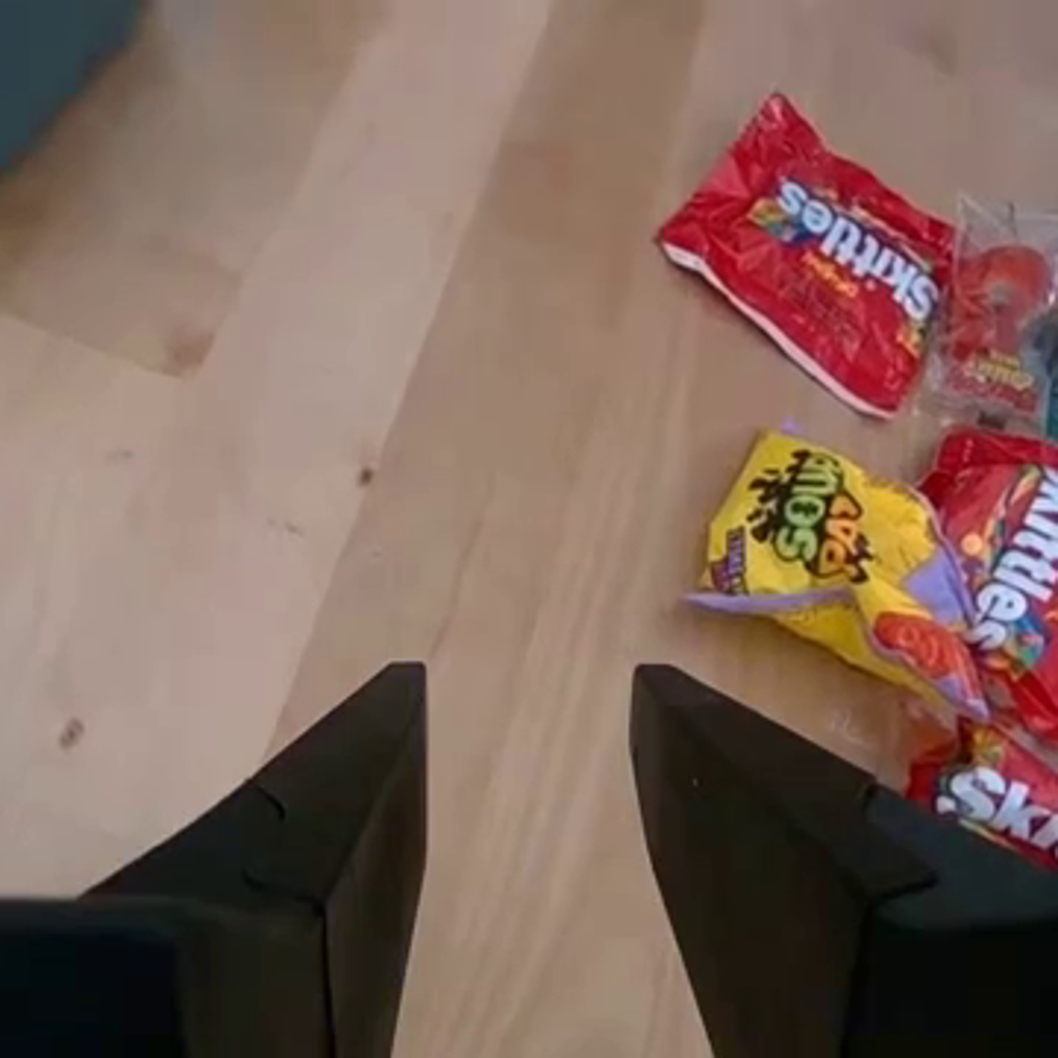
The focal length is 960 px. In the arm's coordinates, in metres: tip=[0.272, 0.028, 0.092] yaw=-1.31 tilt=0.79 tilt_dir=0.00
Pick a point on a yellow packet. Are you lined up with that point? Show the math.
Yellow packet: pixel (827, 556)
Going straight down, the gripper lands at: (388, 816)
Offset right in the picture ≈ 0.094 m
Offset up in the picture ≈ 0.057 m
Picture right, in the arm's axes = (cos(yaw), sin(yaw)) = (cos(-1.31), sin(-1.31)) = (0.258, -0.966)
Picture up, in the arm's axes = (-sin(yaw), cos(yaw)) = (0.966, 0.258)
Move = offset right × picture right + offset up × picture up = 0.094 × (0.258, -0.966) + 0.057 × (0.966, 0.258) = (0.079, -0.076) m
Target = tip + move = (0.272, 0.028) + (0.079, -0.076) = (0.351, -0.048) m
Distance to move = √(0.079² + (-0.076)²) = 0.110 m
Lined up (within 0.02 m)? 0.110 ≥ 0.02, so no
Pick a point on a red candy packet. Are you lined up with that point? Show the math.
Red candy packet: pixel (794, 233)
Going straight down, the gripper lands at: (388, 816)
Offset right in the picture ≈ 0.109 m
Offset up in the picture ≈ 0.162 m
Picture right, in the arm's axes = (cos(yaw), sin(yaw)) = (cos(-1.31), sin(-1.31)) = (0.258, -0.966)
Picture up, in the arm's axes = (-sin(yaw), cos(yaw)) = (0.966, 0.258)
Move = offset right × picture right + offset up × picture up = 0.109 × (0.258, -0.966) + 0.162 × (0.966, 0.258) = (0.185, -0.063) m
Target = tip + move = (0.272, 0.028) + (0.185, -0.063) = (0.457, -0.035) m
Distance to move = √(0.185² + (-0.063)²) = 0.195 m
Lined up (within 0.02 m)? 0.195 ≥ 0.02, so no
